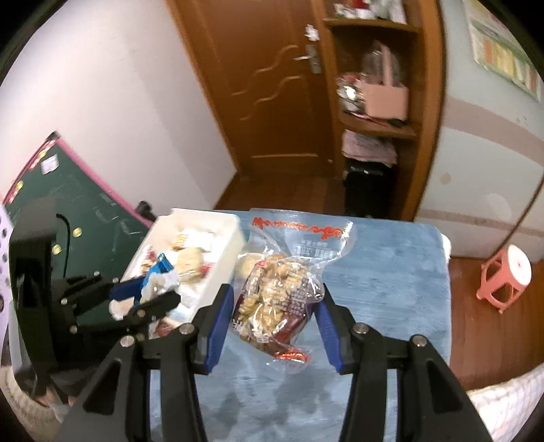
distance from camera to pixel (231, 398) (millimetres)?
279 millimetres
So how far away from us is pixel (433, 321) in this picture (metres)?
0.272 metres
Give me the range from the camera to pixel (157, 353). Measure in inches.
2.5 inches
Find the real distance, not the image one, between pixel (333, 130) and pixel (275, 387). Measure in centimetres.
139.2 centimetres
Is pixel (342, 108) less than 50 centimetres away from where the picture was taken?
No
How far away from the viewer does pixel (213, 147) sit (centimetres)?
142.1 centimetres
